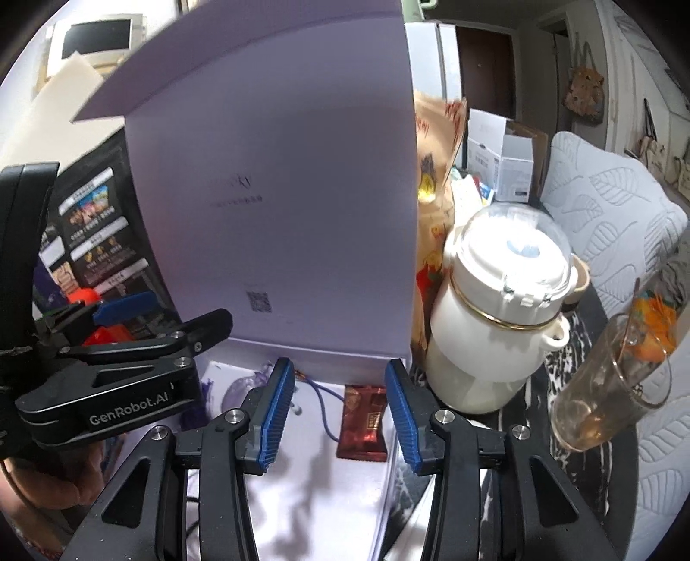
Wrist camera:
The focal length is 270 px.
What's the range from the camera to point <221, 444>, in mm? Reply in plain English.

Measured from the camera, point <221, 444> is 62 millimeters away.

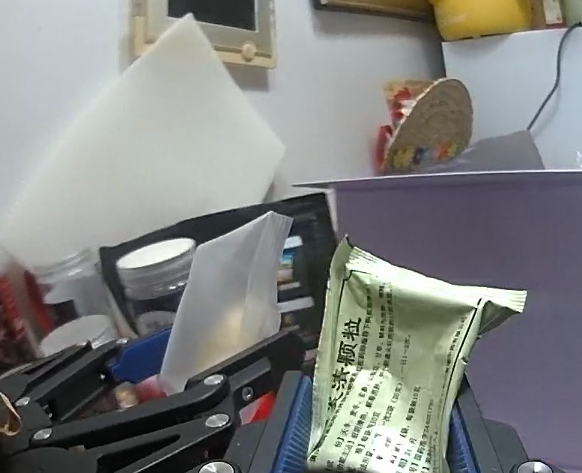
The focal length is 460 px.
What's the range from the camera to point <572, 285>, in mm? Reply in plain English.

Measured from the camera, point <572, 285> is 264 millimeters away.

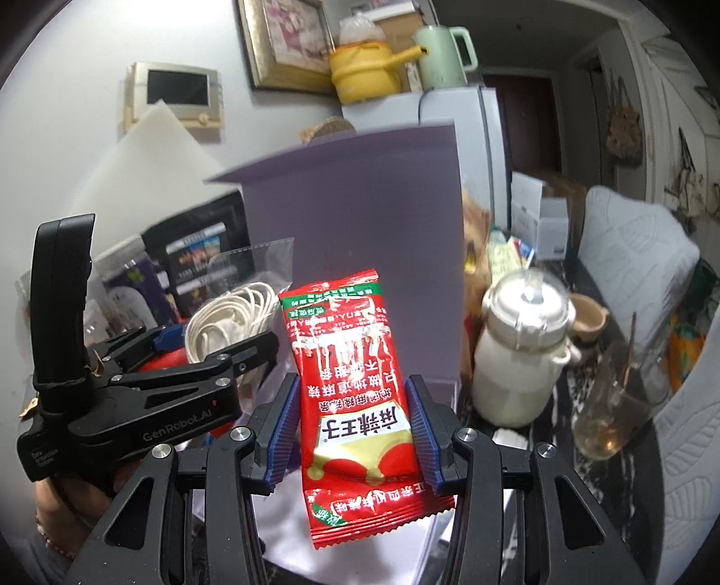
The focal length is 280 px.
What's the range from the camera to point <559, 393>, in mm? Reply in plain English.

Measured from the camera, point <559, 393> is 270 millimeters away.

